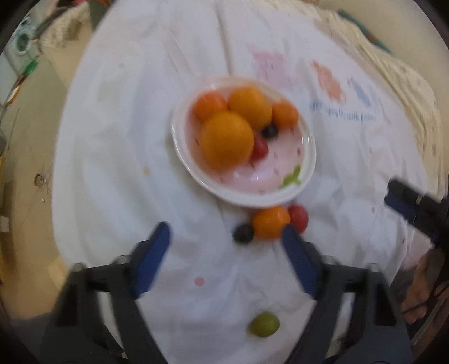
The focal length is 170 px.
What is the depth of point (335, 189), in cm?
23.0
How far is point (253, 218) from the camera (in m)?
0.186
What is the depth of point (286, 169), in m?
0.226
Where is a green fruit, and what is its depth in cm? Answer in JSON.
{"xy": [264, 325], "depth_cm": 13.4}
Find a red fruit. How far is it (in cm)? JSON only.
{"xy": [298, 214], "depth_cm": 19.1}
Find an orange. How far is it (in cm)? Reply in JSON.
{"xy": [226, 138], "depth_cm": 16.5}
